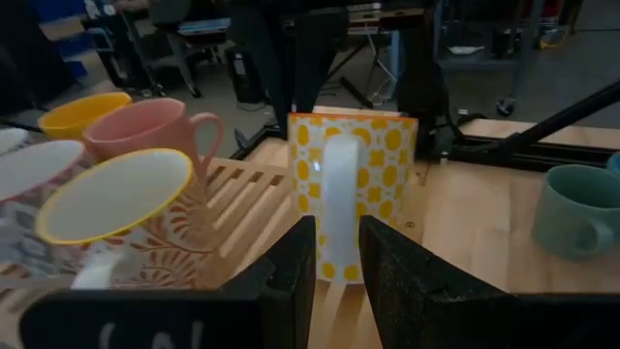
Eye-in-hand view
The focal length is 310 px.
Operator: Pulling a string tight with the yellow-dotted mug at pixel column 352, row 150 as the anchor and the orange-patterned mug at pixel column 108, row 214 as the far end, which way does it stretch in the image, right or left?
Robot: Left
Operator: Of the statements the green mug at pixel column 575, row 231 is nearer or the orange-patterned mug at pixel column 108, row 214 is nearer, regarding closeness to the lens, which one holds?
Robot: The orange-patterned mug is nearer
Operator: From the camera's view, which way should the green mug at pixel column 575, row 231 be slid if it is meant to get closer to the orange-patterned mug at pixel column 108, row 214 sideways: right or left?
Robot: Left
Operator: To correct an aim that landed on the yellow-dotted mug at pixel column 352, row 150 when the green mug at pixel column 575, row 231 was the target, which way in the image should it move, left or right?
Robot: Right
